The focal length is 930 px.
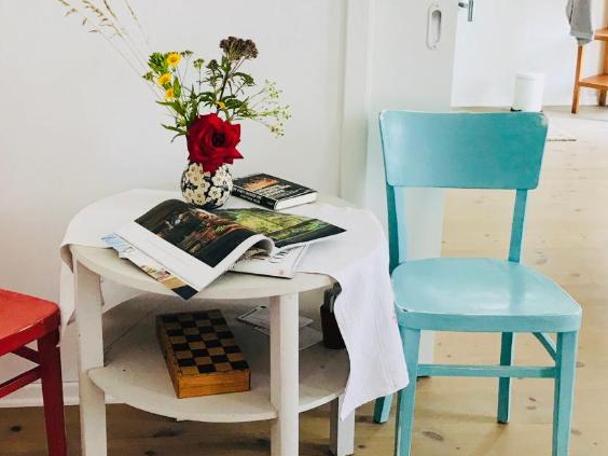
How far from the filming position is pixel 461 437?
2472 millimetres

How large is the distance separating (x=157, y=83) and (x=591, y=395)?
152cm

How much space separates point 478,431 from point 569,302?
534 mm

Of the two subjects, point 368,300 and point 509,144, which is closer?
point 368,300

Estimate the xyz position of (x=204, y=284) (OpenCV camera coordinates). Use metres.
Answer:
(-0.19, 0.10, 1.73)

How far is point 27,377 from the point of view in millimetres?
2069

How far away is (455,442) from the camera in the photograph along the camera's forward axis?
2.45 metres

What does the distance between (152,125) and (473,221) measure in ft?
6.90

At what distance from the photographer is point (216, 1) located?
2.28m

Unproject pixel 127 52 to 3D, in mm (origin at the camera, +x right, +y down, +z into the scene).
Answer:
(-442, -440, 2278)

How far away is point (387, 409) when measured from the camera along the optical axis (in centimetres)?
252

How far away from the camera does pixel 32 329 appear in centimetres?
196

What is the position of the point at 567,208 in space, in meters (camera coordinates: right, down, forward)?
(1.17, -0.09, 4.22)

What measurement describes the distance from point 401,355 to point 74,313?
716 mm

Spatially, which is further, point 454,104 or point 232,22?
point 454,104

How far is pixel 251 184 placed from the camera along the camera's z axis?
2.24 metres

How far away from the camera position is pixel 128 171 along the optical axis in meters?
2.37

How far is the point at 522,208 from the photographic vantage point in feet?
7.84

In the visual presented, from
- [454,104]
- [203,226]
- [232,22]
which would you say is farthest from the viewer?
[454,104]

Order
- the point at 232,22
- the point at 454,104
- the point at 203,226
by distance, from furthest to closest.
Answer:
the point at 454,104 → the point at 232,22 → the point at 203,226

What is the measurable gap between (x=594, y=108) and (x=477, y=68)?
0.85 m

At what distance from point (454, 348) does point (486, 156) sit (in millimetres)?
794

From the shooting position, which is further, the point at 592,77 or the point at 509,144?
the point at 592,77
